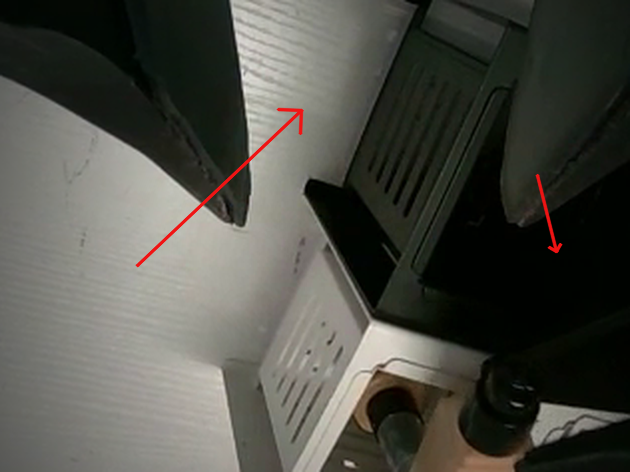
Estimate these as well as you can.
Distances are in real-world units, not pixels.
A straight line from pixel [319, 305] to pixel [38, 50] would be 10.9 in long.
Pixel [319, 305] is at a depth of 13.6 in.
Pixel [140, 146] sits 4.3 in from the camera.
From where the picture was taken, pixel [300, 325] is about 14.3 in away.
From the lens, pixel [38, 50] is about 2.9 in away.
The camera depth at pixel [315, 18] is 14.1 in.
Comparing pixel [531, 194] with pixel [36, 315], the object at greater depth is pixel [36, 315].
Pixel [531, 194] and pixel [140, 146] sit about 2.5 in from each other.
